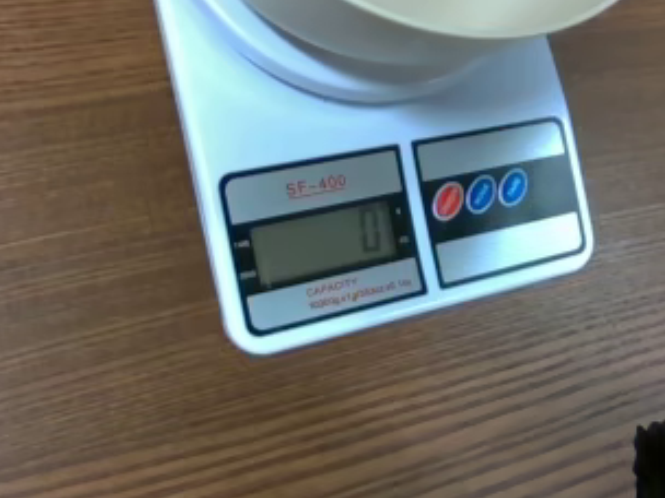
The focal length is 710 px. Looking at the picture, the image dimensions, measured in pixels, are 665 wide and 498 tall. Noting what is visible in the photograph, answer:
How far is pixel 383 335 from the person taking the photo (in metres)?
0.269

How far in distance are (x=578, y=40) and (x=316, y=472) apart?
21.9 cm

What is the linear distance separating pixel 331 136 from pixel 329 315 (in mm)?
63

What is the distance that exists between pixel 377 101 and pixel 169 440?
137 mm

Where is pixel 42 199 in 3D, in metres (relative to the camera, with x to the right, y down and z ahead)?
(-0.098, -0.017, 0.238)

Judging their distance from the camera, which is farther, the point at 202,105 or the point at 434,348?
the point at 434,348

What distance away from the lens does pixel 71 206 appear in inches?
9.48

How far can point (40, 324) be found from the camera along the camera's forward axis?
233 mm

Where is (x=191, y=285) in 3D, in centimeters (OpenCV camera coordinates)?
(-4.9, 1.2, 25.0)

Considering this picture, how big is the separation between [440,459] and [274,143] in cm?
13.2

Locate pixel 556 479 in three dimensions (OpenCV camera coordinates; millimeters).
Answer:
(88, 90, 283)

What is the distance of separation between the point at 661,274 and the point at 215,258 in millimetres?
199

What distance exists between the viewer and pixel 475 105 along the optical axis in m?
0.269

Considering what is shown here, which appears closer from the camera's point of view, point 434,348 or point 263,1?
point 263,1

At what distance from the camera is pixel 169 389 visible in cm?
24.3

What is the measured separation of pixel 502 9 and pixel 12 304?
193 millimetres

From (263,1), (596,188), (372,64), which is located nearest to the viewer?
(263,1)

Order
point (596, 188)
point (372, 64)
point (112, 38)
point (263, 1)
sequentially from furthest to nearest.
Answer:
point (596, 188)
point (112, 38)
point (372, 64)
point (263, 1)

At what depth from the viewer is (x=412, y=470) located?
0.871ft

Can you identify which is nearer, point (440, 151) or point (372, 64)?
point (372, 64)

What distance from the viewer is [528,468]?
0.280m

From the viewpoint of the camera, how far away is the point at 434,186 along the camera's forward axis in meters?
0.262

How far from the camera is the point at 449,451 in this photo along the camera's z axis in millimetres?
271
